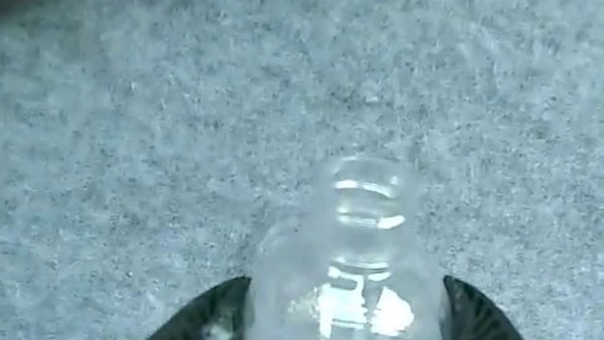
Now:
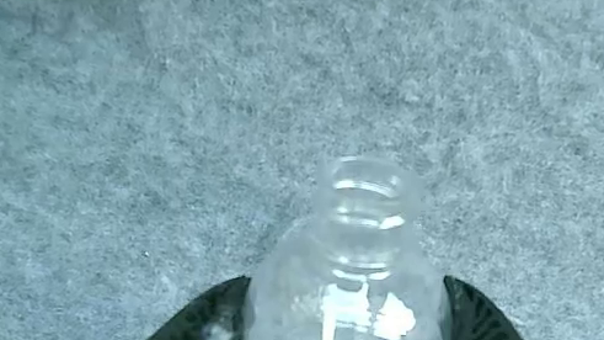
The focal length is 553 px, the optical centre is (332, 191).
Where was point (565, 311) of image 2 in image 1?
[547, 293]
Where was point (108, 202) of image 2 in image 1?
[89, 227]
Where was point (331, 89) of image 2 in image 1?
[293, 97]
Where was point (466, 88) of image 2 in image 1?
[424, 84]
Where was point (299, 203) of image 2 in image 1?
[274, 211]
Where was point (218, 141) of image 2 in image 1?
[189, 158]
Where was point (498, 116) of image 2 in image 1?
[458, 108]
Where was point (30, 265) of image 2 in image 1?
[19, 295]
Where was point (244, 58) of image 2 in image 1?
[206, 76]
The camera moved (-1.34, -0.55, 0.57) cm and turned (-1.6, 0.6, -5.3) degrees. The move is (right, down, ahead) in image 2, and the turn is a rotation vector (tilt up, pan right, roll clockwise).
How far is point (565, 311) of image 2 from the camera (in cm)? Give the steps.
Same point in image 1: (547, 293)
Lens distortion: small
Without the rotation = (547, 293) rotated by (1.6, -0.6, 5.3) degrees = (530, 296)
Disparity in x = 530 − 565 = -35 px
Pixels from centre = 530 − 332 = 198 px
Depth = (focal length × move right − pixels from centre × move ahead) / disparity = (553 × (-1.34) − 198 × 0.57) / (-35) = (-741.02 − 112.86) / (-35) = -853.88 / (-35) = 24.4 cm
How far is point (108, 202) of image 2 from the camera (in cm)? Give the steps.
Same point in image 1: (89, 227)
Lens distortion: small
Without the rotation = (89, 227) rotated by (1.6, -0.6, 5.3) degrees = (81, 189)
Disparity in x = 81 − 108 = -27 px
Pixels from centre = 81 − 332 = -251 px
Depth = (focal length × move right − pixels from centre × move ahead) / disparity = (553 × (-1.34) − (-251) × 0.57) / (-27) = (-741.02 − (-143.07)) / (-27) = -597.95 / (-27) = 22.1 cm
